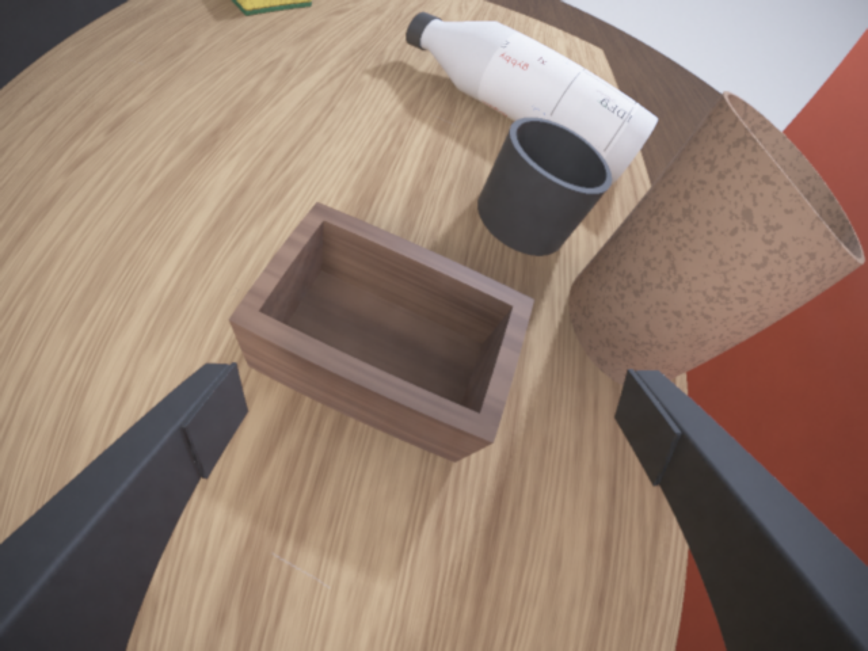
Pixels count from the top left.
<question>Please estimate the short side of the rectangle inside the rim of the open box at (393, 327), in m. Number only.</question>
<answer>0.041</answer>
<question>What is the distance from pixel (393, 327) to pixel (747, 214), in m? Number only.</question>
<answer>0.131</answer>
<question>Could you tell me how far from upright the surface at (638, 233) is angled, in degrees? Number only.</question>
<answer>2</answer>
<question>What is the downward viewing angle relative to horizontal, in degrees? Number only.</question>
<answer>59</answer>
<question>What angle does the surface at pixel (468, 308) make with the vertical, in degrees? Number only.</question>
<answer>0</answer>
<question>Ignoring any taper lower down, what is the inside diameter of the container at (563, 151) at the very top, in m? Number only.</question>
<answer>0.049</answer>
